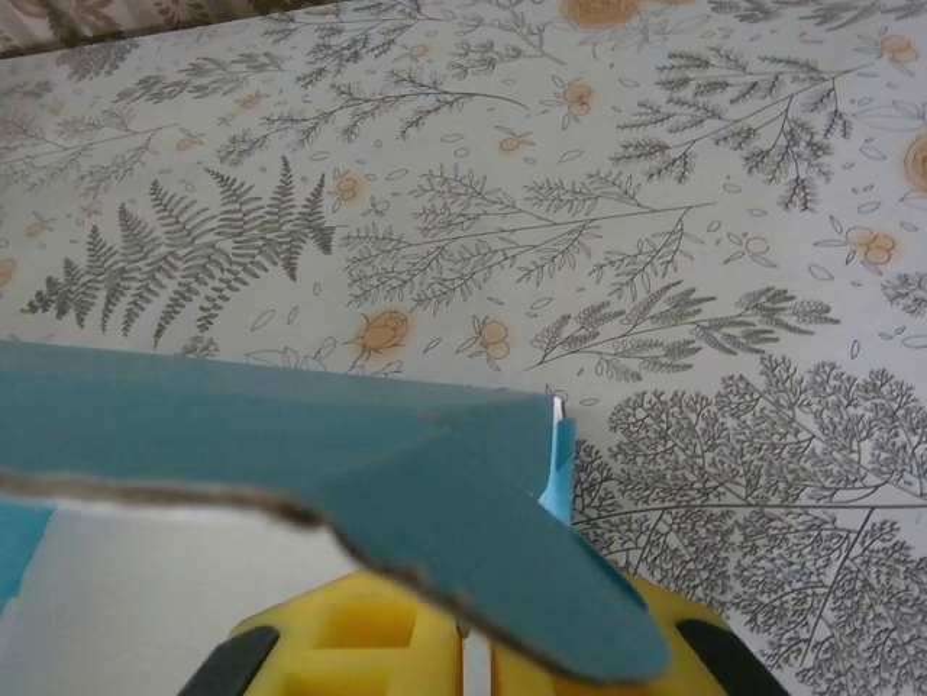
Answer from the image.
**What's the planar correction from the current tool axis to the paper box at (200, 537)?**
It's 10.0 centimetres left and 8.1 centimetres down in the gripper's frame.

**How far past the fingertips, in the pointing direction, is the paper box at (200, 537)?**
Around 9.1 centimetres to go.

